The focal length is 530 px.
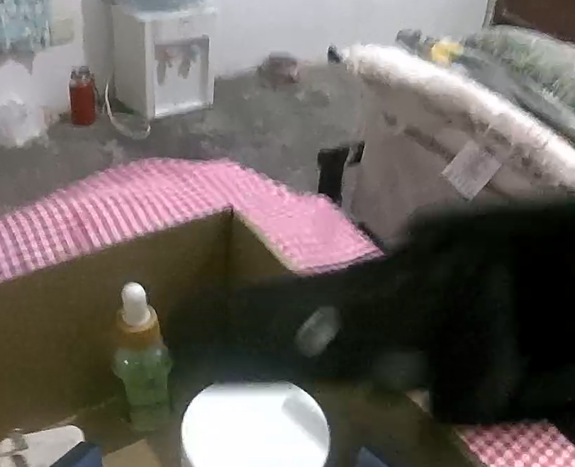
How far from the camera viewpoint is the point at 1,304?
0.22 metres

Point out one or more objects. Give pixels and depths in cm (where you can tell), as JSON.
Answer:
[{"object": "bed", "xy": [543, 127]}, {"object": "green dropper bottle", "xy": [140, 366], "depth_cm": 25.9}]

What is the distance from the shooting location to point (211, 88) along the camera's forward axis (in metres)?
1.74

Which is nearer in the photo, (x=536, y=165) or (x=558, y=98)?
(x=536, y=165)

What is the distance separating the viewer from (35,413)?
0.26 meters

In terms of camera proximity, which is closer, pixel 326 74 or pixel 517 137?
pixel 517 137

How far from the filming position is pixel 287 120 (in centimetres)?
174.9

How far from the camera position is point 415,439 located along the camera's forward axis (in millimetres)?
207

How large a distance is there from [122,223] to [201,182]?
0.10 metres

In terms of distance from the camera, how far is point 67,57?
5.229 feet

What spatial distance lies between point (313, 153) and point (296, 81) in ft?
1.87

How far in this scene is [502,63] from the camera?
0.74 metres

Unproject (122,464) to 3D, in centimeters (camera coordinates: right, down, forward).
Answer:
(-9.1, 12.6, 26.6)

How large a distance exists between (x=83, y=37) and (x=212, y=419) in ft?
5.61

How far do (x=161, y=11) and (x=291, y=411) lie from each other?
156.9 centimetres

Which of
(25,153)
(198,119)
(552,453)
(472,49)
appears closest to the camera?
(552,453)

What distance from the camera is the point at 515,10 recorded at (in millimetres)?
2591

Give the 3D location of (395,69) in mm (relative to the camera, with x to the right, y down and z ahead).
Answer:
(141, -214, 662)
